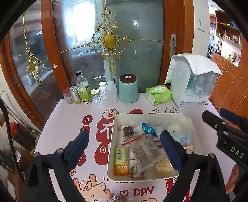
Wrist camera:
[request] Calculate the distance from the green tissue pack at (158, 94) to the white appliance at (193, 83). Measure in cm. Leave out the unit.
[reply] 20.0
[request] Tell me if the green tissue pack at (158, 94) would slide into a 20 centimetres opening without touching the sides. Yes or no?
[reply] yes
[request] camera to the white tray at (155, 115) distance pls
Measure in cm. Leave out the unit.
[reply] 35.0
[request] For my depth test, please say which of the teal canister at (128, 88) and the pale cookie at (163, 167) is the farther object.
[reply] teal canister
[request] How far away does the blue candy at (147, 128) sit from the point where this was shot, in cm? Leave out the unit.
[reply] 35.3
